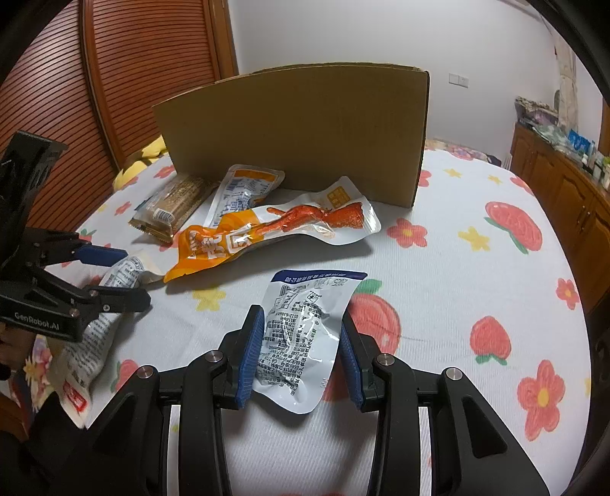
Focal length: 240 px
Question: Between the blue-topped pouch at (305, 324) and pixel (204, 276), which is at greater depth? Format: JSON
Answer: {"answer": "pixel (204, 276)"}

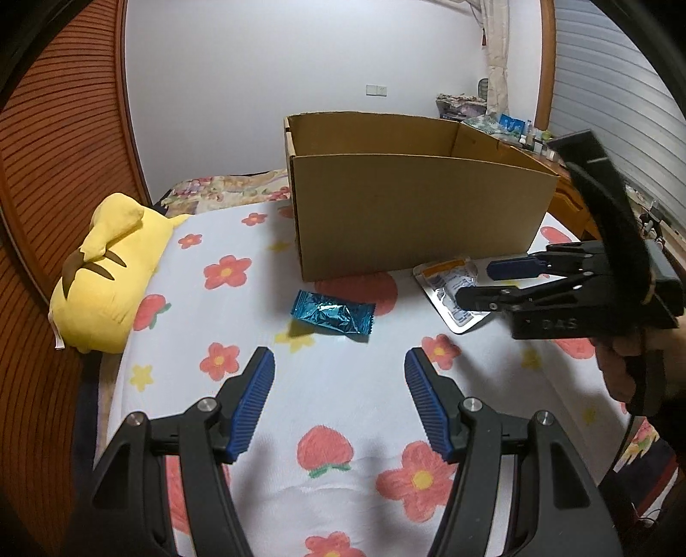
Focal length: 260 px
Question: Between the flowered sheet at (343, 399) and the blue wrapper at (332, 312), which is at greater depth? Format: JSON
Answer: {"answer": "blue wrapper"}

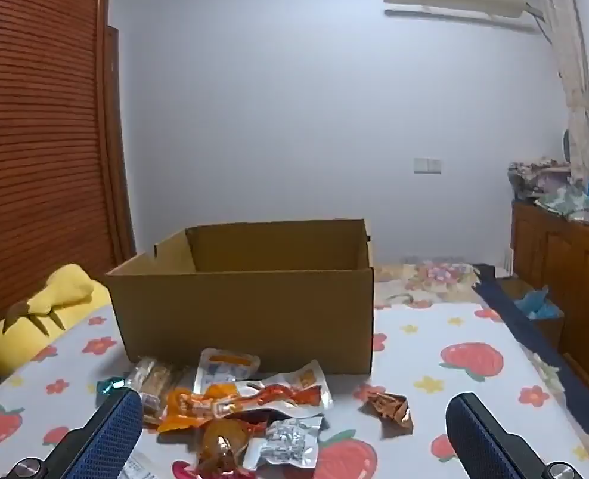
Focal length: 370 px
Question: Between the brown wrapper at (391, 409) and pixel (551, 217), which is at greater depth? Format: JSON
Answer: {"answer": "pixel (551, 217)"}

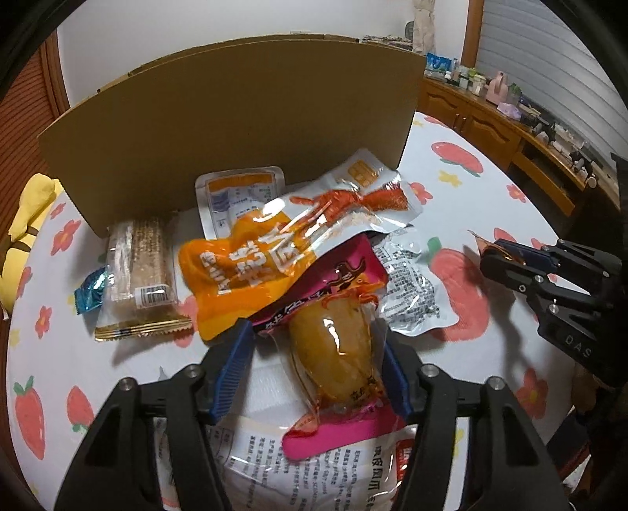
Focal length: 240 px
Question: Between pixel (199, 280) and the red label at (404, 454), which is at greater depth? Format: JSON
Answer: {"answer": "pixel (199, 280)"}

